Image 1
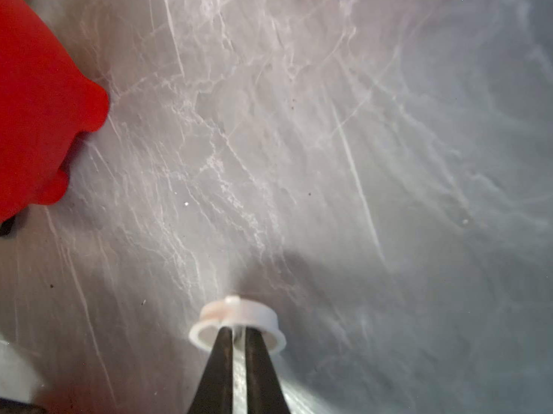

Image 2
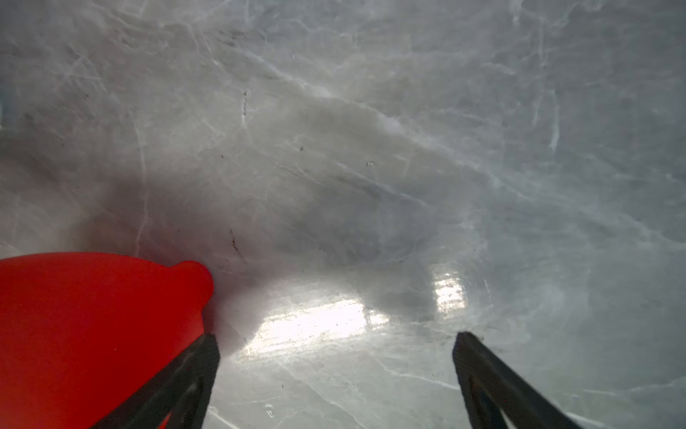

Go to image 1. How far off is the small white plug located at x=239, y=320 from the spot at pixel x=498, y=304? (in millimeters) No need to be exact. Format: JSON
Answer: {"value_mm": 92}
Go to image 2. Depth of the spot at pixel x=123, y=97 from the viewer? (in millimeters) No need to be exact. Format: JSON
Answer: {"value_mm": 148}
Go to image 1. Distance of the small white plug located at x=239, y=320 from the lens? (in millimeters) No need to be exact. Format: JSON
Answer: {"value_mm": 97}
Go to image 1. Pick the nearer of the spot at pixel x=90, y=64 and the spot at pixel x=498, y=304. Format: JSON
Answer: {"value": "spot at pixel x=498, y=304"}
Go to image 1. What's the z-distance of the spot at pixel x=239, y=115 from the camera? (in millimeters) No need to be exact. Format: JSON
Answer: {"value_mm": 120}
